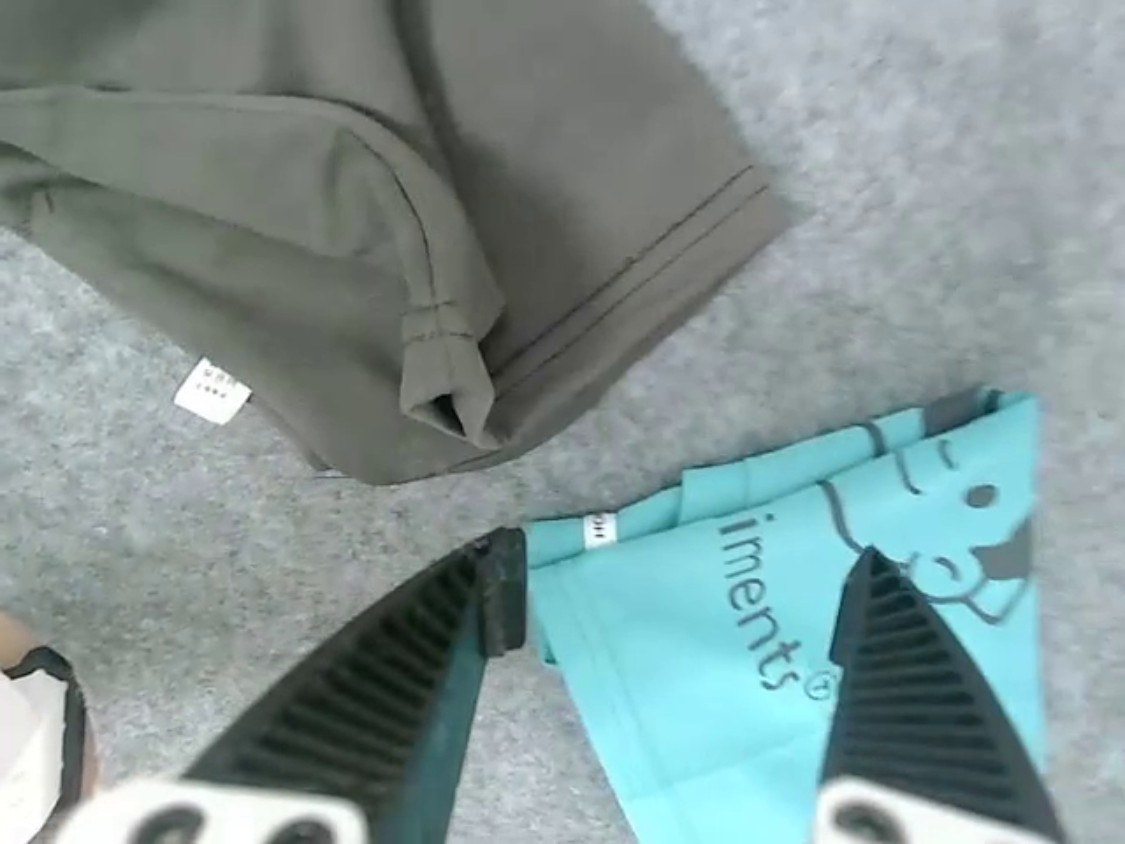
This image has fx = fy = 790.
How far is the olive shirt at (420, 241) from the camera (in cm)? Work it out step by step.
Real span ≈ 20.1 cm
Endpoints: (32, 241), (769, 241)
Span in the image = 769 - 32 = 737 px
Distance = focal length * real span / span in the image = 790 * 20.1 / 737 = 21.5 cm
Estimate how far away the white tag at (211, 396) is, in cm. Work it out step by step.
Real span ≈ 1.5 cm
Endpoints: (199, 416), (227, 373)
Span in the image = sqrt((227 - 199)^2 + (416 - 373)^2) = 51 px
Distance = focal length * real span / span in the image = 790 * 1.5 / 51 = 23.2 cm
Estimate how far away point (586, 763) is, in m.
0.297
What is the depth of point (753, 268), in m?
0.237
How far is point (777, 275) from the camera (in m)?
0.239
